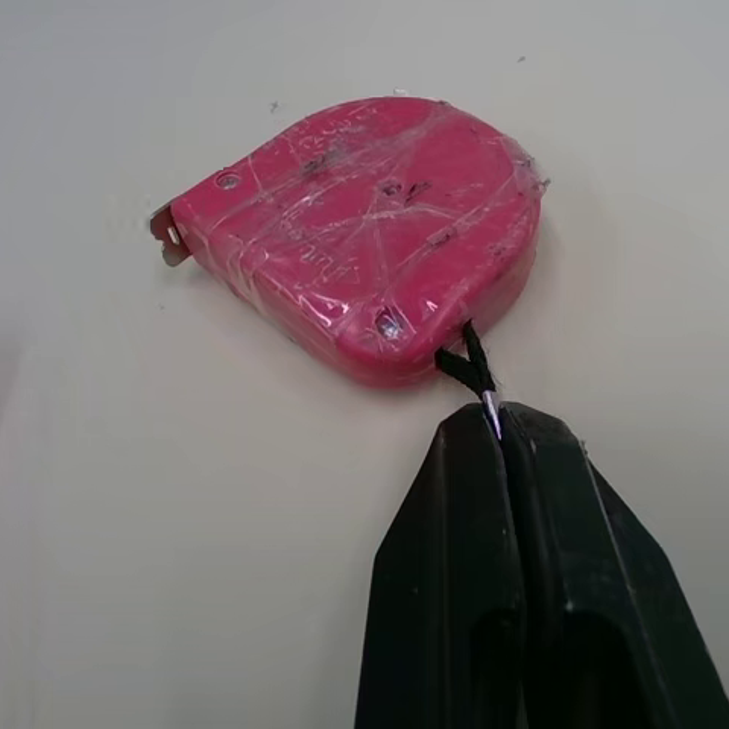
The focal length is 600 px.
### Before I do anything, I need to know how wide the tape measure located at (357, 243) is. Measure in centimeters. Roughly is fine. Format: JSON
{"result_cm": 6}

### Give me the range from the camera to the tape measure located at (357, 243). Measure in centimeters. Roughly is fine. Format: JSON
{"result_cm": 11}

